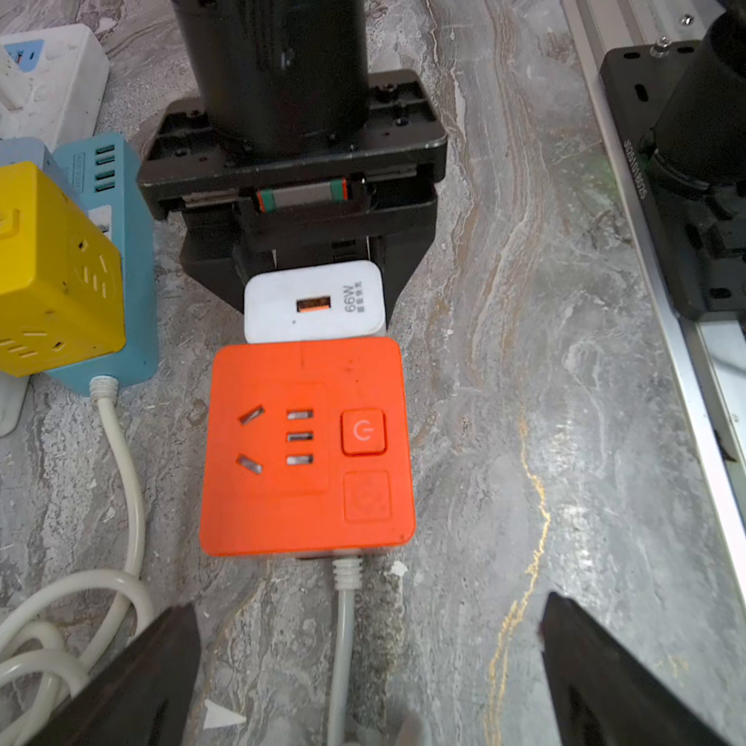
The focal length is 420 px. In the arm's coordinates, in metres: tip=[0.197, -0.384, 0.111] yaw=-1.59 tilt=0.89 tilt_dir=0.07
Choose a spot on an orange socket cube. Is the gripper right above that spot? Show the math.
Orange socket cube: at (307, 488)
Where the gripper would land: (394, 599)
Gap right in the image: about -0.021 m
Gap up in the image: about 0.032 m
Image right, in the arm's axes = (cos(yaw), sin(yaw)) = (cos(-1.59), sin(-1.59)) = (-0.019, -1.000)
Image up, in the arm's axes = (-sin(yaw), cos(yaw)) = (1.000, -0.019)
Move = gap right * image right + gap up * image up = -0.021 * (-0.019, -1.000) + 0.032 * (1.000, -0.019) = (0.032, 0.020) m
Goal = tip + move = (0.197, -0.384) + (0.032, 0.020) = (0.229, -0.364) m
Length of the move = sqrt(0.032^2 + 0.020^2) = 0.038 m
Lined up (within 0.02 m)? 0.038 >= 0.02, so no
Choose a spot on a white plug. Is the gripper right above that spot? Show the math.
White plug: at (324, 301)
Where the gripper would land: (394, 599)
Gap right in the image: about -0.018 m
Gap up in the image: about 0.093 m
Image right, in the arm's axes = (cos(yaw), sin(yaw)) = (cos(-1.59), sin(-1.59)) = (-0.019, -1.000)
Image up, in the arm's axes = (-sin(yaw), cos(yaw)) = (1.000, -0.019)
Move = gap right * image right + gap up * image up = -0.018 * (-0.019, -1.000) + 0.093 * (1.000, -0.019) = (0.093, 0.016) m
Goal = tip + move = (0.197, -0.384) + (0.093, 0.016) = (0.290, -0.368) m
Length of the move = sqrt(0.093^2 + 0.016^2) = 0.094 m
Lined up (within 0.02 m)? 0.094 >= 0.02, so no
